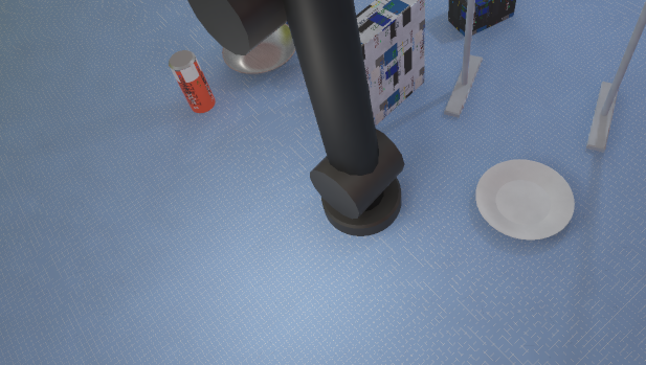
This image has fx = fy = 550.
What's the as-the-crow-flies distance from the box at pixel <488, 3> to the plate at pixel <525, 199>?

Roughly 17.0 in.

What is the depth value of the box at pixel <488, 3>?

Depth: 43.3 in.

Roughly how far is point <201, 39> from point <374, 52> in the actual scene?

About 20.8 in.

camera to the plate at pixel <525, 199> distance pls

Roughly 36.1 in.

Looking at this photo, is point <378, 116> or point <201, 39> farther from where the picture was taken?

Point <201, 39>, it's more distant.

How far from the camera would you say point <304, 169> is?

It's roughly 40.2 in from the lens.

